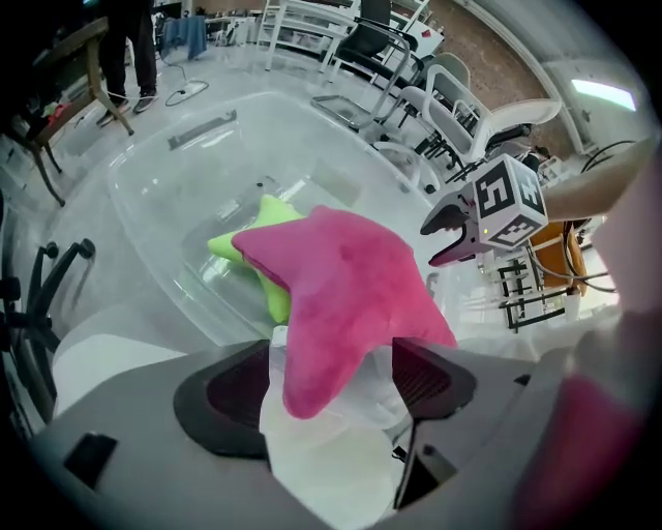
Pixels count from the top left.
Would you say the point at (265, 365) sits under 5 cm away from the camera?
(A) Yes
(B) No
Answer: B
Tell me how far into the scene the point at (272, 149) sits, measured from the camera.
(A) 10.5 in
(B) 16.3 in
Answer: B
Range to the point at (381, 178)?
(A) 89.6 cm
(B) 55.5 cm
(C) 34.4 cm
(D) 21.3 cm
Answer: C
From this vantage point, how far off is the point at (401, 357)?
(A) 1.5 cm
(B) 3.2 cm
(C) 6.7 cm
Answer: C
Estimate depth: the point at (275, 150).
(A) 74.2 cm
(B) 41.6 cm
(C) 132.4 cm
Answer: B
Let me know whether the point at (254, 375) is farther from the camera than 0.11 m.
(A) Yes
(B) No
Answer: B
